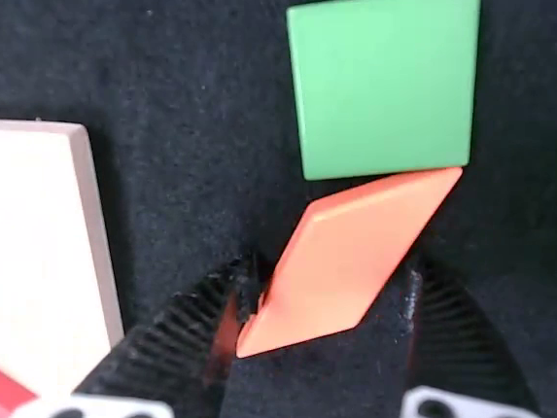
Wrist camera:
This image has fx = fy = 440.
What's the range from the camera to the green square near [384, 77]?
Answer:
Around 3.4 in.
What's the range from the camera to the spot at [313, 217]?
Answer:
Around 4.0 in.
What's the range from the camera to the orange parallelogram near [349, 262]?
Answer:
Around 4.2 in.
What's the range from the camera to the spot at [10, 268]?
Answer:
Around 4.8 in.
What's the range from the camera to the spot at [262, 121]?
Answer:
Around 4.0 in.
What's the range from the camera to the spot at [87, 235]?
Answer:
Around 4.4 in.
